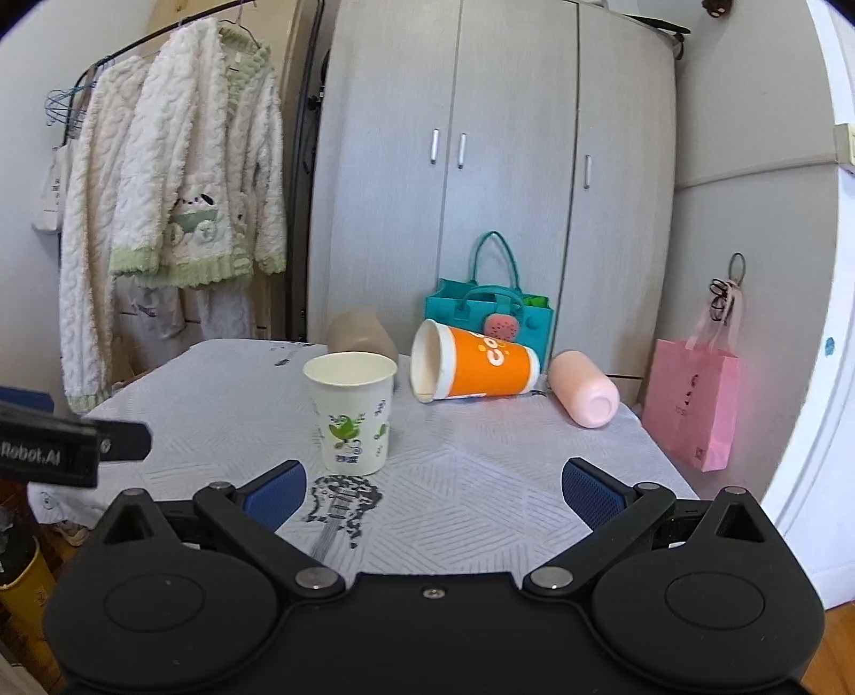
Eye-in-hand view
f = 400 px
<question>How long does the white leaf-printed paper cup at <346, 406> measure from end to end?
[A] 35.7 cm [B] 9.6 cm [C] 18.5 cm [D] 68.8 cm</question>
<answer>[B]</answer>
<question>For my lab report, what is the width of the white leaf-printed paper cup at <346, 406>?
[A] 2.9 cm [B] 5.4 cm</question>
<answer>[B]</answer>
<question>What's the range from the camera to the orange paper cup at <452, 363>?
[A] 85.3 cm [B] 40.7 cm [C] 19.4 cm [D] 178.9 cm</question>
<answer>[B]</answer>
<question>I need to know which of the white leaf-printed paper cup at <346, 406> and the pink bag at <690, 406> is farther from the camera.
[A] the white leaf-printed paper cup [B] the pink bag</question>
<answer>[B]</answer>
